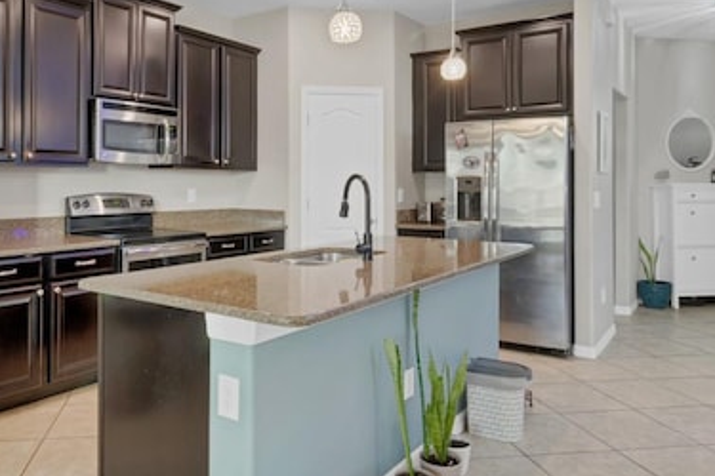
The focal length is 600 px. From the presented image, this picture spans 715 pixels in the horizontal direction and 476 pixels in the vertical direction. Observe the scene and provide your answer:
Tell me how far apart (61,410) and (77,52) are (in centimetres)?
216

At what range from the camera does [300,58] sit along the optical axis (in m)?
5.13

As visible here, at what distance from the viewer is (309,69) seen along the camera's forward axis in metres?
5.16

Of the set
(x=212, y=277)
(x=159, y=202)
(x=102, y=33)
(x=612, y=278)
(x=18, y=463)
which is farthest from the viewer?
(x=612, y=278)

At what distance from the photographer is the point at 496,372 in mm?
3230

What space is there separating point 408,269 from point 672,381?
2.70 m

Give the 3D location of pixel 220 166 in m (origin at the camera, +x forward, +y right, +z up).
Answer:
(4.89, -1.15, 0.60)

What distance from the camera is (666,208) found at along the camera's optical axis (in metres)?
6.84

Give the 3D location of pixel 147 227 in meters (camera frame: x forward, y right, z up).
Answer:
(4.53, -1.64, 0.08)

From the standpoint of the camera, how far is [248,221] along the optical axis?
5.35 m

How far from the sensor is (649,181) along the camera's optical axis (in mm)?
6940

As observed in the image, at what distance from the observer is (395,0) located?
5002 mm

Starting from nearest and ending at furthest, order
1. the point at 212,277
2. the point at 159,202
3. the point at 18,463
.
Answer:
the point at 212,277, the point at 18,463, the point at 159,202

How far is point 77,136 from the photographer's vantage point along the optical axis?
3605 millimetres

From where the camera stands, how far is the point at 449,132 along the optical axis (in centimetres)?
508

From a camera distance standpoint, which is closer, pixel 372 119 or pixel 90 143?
pixel 90 143

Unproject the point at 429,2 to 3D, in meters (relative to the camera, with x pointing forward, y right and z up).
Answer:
(5.10, 0.60, 2.00)

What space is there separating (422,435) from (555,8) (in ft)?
12.5

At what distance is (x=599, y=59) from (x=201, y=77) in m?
3.11

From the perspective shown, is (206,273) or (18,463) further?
(18,463)

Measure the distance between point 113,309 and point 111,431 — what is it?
44cm

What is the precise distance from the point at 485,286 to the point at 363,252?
1041 millimetres

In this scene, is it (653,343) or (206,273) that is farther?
(653,343)
